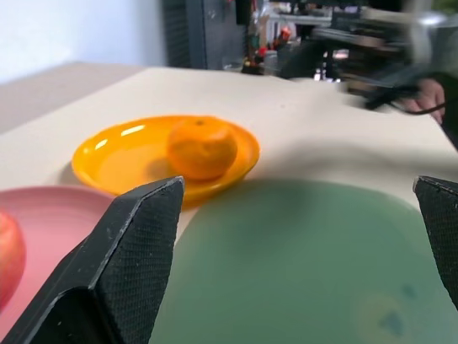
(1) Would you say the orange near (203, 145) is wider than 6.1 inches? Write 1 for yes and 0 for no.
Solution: 0
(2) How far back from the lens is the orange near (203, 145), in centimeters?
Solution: 31.8 centimeters.
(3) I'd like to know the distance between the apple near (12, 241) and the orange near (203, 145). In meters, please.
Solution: Around 0.163 meters, point to point.
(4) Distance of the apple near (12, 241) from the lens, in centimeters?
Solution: 20.4 centimeters from the camera.
